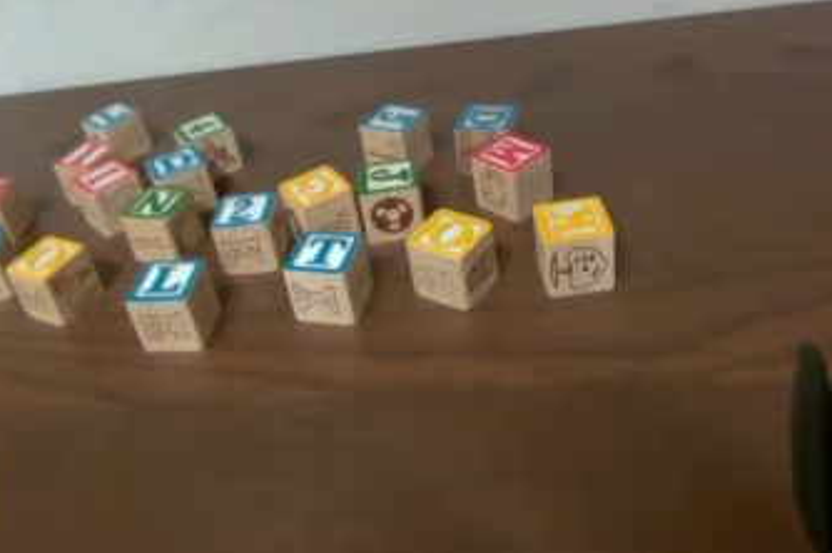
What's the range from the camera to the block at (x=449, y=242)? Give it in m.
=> around 0.356 m
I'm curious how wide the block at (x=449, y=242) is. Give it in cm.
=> around 4.4 cm
